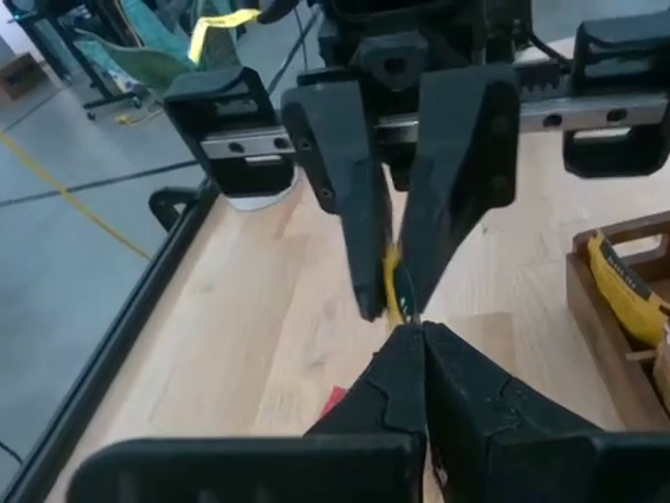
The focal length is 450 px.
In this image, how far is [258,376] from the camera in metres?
0.362

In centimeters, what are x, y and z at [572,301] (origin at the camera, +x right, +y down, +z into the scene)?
(16.1, 3.4, 29.2)

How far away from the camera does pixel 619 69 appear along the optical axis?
138 millimetres

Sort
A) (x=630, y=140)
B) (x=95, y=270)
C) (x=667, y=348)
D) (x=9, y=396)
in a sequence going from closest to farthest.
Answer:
(x=630, y=140), (x=667, y=348), (x=9, y=396), (x=95, y=270)

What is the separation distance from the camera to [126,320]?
1.462 ft

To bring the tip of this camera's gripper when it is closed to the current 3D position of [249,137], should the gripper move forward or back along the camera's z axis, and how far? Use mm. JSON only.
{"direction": "forward", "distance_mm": 73}

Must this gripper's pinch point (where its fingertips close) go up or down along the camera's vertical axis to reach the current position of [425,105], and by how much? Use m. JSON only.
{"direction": "up", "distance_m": 0.066}

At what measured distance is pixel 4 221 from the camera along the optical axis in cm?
327.6

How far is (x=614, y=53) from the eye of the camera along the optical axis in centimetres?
13.3

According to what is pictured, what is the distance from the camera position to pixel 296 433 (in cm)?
31.3

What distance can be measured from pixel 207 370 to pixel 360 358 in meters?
0.136

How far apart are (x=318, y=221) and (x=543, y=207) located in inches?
8.86

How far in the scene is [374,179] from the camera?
0.140m

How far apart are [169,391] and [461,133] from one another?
0.340 metres

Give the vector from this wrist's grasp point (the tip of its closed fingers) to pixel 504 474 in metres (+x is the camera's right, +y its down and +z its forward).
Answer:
(0.001, 0.007, -0.055)

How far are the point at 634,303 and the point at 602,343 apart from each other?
0.039m

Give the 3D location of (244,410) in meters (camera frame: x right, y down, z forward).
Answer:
(-0.067, 0.119, 0.343)

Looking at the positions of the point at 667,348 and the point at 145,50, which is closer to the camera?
the point at 667,348

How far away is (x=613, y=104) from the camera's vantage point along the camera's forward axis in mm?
141

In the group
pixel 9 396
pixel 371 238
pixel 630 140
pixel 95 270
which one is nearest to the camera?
pixel 371 238

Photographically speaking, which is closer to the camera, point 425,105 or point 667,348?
point 425,105

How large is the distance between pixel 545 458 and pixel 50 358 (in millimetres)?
2314

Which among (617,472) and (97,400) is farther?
(97,400)

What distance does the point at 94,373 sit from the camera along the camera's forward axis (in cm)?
40.7

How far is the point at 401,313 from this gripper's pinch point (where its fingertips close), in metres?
0.014

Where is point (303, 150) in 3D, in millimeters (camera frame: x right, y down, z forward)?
(-11, -36, 163)
